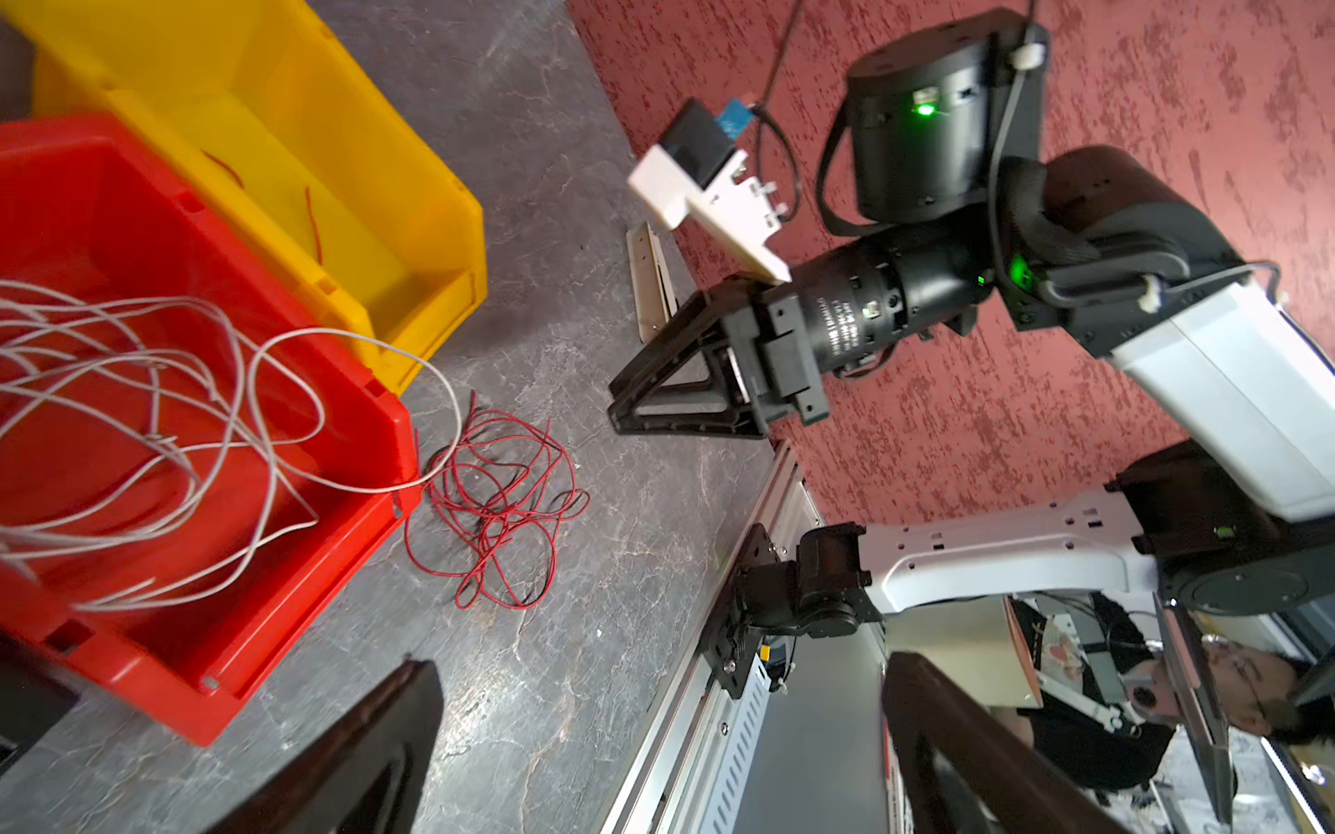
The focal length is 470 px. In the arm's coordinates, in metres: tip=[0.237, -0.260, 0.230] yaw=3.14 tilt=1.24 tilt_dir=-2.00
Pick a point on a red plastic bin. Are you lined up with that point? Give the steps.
Red plastic bin: at (108, 230)
Where the gripper would land, going straight down: (292, 709)
Gap right in the picture ≈ -0.132 m
Gap up in the picture ≈ 0.152 m
Picture right, in the arm's axes = (cos(yaw), sin(yaw)) = (cos(3.14), sin(3.14)) = (-1.000, 0.002)
Picture up, in the arm's axes = (-sin(yaw), cos(yaw)) = (-0.002, -1.000)
Move = gap right × picture right + gap up × picture up = -0.132 × (-1.000, 0.002) + 0.152 × (-0.002, -1.000) = (0.132, -0.152) m
Target = tip + move = (0.237, -0.260) + (0.132, -0.152) = (0.369, -0.412) m
Distance to move = √(0.132² + (-0.152)²) = 0.201 m
Lined up (within 0.02 m)? 0.201 ≥ 0.02, so no
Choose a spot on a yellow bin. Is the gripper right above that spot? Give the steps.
Yellow bin: at (233, 82)
Where the gripper would land, going straight down: (292, 709)
Gap right in the picture ≈ -0.138 m
Gap up in the picture ≈ 0.284 m
Picture right, in the arm's axes = (cos(yaw), sin(yaw)) = (cos(3.14), sin(3.14)) = (-1.000, 0.002)
Picture up, in the arm's axes = (-sin(yaw), cos(yaw)) = (-0.002, -1.000)
Move = gap right × picture right + gap up × picture up = -0.138 × (-1.000, 0.002) + 0.284 × (-0.002, -1.000) = (0.137, -0.284) m
Target = tip + move = (0.237, -0.260) + (0.137, -0.284) = (0.374, -0.544) m
Distance to move = √(0.137² + (-0.284)²) = 0.315 m
Lined up (within 0.02 m)? 0.315 ≥ 0.02, so no
